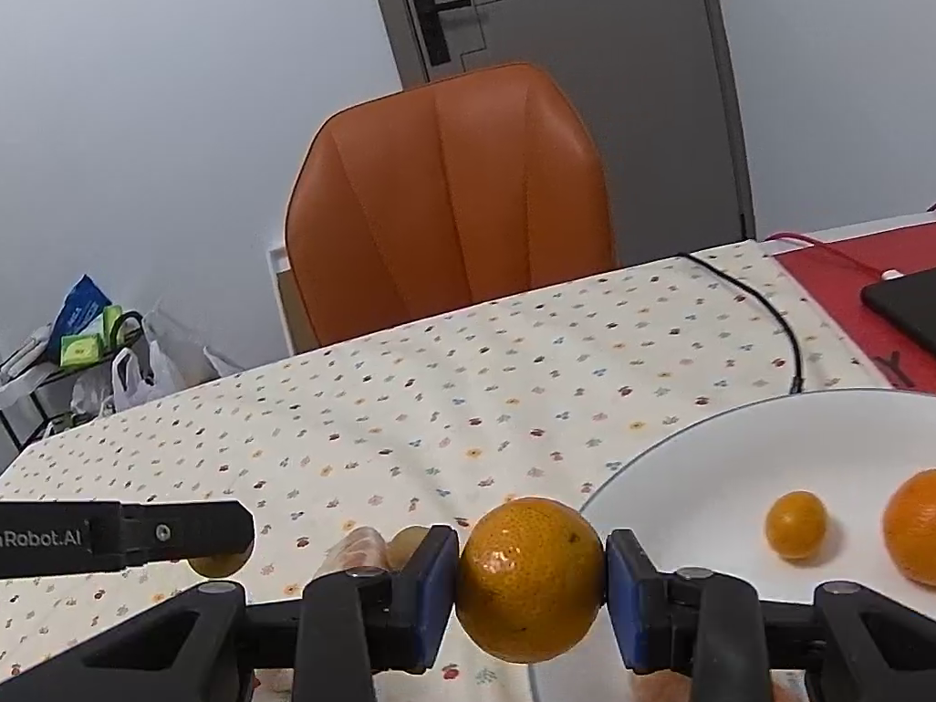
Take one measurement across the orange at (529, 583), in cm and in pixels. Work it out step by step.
True span ≈ 3.3 cm
Edge pixels: (522, 662), (537, 498)
Apparent span = √((537 − 522)² + (662 − 498)²) = 165 px
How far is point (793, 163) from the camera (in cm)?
151.2
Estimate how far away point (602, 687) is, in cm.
19.6
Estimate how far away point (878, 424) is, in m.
0.25
